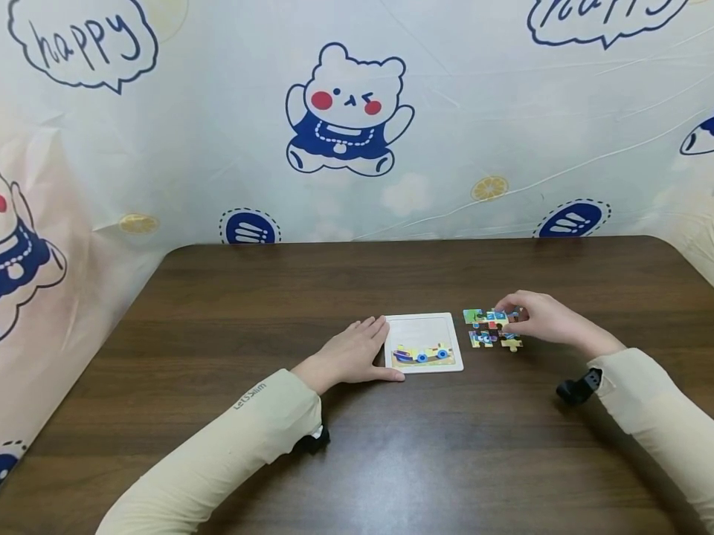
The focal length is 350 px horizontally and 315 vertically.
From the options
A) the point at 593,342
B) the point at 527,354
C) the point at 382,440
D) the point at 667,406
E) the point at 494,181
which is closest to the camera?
the point at 667,406

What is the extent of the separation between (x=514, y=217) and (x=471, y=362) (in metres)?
0.336

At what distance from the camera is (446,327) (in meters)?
0.532

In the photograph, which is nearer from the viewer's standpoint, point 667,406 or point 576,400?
point 667,406

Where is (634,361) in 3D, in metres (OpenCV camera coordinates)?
(0.290, 0.110, 0.342)

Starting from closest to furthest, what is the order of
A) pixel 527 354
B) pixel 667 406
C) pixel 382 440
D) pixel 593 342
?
pixel 667 406 → pixel 593 342 → pixel 382 440 → pixel 527 354

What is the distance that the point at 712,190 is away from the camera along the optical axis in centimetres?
54.0

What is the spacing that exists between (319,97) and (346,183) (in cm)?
15.8

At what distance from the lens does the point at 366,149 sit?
1.837 ft

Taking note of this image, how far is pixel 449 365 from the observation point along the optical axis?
48.6 centimetres

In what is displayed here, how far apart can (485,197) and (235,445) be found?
547mm

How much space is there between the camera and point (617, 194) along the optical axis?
0.600 meters

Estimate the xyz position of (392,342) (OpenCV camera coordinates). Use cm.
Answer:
(5.4, 12.5, 52.3)

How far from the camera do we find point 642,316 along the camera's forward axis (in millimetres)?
523

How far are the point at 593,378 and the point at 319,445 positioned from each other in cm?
32.6

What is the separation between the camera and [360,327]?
1.725 feet

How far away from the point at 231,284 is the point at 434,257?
1.278ft

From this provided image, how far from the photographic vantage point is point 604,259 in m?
0.645

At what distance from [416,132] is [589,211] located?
38.7cm

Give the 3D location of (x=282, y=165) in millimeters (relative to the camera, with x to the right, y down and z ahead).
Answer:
(-123, -190, 594)

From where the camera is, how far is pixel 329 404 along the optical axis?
18.33 inches

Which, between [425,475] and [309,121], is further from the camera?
[309,121]
